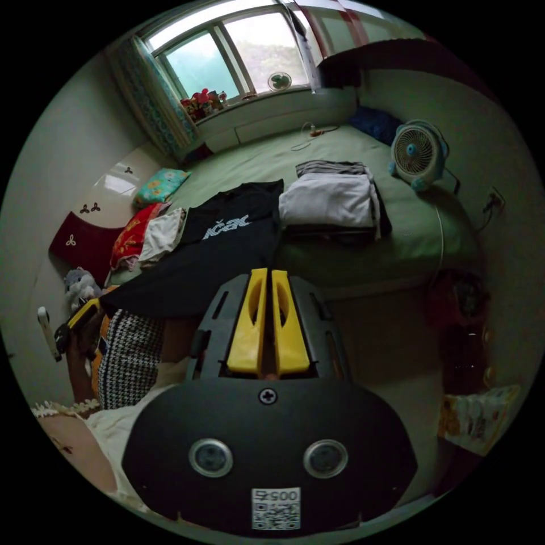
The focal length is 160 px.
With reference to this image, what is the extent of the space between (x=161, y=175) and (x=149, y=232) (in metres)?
0.996

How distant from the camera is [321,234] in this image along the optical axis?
0.478 meters

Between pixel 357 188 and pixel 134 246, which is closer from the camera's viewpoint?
pixel 357 188

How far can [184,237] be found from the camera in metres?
0.775

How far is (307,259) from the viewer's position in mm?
525

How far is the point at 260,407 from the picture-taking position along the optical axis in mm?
42

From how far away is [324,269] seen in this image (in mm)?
515

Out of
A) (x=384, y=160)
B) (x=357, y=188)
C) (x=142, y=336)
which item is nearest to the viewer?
(x=357, y=188)

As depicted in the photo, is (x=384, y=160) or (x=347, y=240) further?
(x=384, y=160)

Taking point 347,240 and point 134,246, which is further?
point 134,246

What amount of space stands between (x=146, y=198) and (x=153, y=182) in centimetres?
23.4

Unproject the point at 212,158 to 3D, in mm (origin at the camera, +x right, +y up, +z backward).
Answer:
(-753, 1404, -1513)

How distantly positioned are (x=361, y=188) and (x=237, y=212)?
0.558 meters

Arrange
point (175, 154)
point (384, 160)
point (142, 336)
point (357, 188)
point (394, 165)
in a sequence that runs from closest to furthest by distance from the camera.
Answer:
point (357, 188)
point (394, 165)
point (384, 160)
point (142, 336)
point (175, 154)

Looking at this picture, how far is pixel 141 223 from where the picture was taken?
0.958m

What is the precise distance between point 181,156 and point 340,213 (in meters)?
2.369

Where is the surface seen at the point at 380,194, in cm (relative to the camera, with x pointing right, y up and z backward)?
(45.9, 35.5, -54.8)

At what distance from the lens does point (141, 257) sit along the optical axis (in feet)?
2.401

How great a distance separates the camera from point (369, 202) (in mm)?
413

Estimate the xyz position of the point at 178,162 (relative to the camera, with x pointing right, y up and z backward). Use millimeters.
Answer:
(-1357, 1604, -1652)

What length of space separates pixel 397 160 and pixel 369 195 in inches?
17.35

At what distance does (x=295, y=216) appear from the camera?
1.630ft

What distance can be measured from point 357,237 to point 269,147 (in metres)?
1.322
